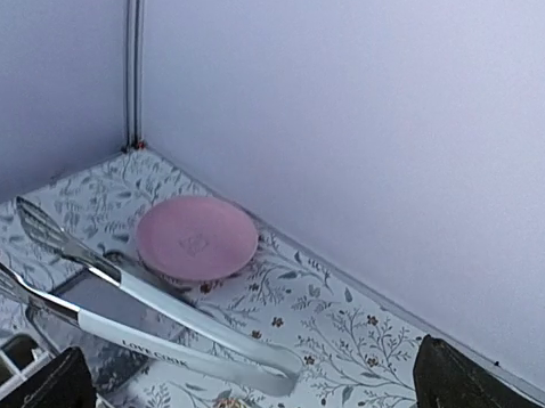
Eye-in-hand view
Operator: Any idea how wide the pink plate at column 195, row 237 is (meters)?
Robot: Approximately 0.199 meters.
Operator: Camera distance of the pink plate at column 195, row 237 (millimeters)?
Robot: I'd estimate 639 millimeters.
